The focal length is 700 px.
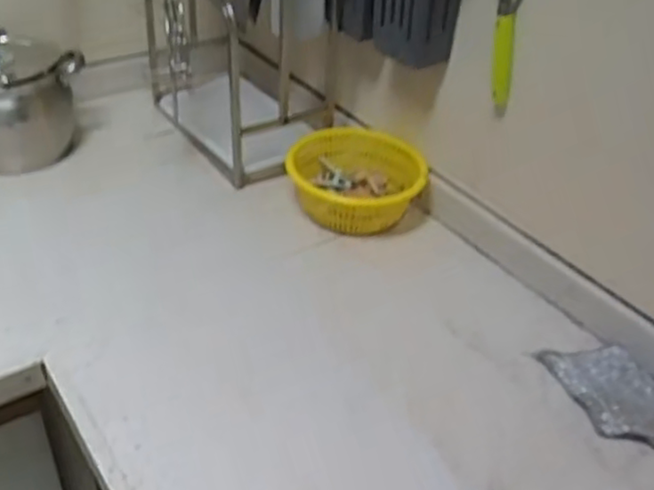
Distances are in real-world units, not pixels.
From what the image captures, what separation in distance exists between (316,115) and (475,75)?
30.0cm

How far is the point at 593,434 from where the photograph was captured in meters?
0.686

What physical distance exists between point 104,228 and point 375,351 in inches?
15.89

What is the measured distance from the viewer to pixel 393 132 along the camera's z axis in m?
0.994

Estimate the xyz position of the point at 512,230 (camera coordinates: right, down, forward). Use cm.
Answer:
(22.4, -1.7, 86.0)

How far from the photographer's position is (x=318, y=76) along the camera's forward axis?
107.0cm

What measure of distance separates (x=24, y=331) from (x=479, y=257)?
548 mm

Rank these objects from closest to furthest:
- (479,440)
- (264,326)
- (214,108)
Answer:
(479,440)
(264,326)
(214,108)

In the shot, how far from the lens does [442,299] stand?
85.9 centimetres

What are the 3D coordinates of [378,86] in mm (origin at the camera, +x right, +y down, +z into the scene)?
(73, -225, 994)

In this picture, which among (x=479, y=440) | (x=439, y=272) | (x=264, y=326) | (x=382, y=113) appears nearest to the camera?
(x=479, y=440)

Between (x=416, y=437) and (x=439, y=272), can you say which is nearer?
(x=416, y=437)

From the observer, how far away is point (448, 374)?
712 millimetres

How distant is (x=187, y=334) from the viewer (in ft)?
2.436

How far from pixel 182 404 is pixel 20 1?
2.092 feet

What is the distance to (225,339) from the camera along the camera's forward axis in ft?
2.414

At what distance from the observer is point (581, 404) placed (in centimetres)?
71.2

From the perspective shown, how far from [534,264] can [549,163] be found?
0.121 m

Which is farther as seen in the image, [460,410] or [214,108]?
[214,108]

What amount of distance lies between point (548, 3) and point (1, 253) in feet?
2.263

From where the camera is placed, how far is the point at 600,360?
75.5cm

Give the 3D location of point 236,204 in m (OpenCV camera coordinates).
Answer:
(-0.124, -0.055, 0.951)

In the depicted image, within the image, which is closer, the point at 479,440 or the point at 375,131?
the point at 479,440
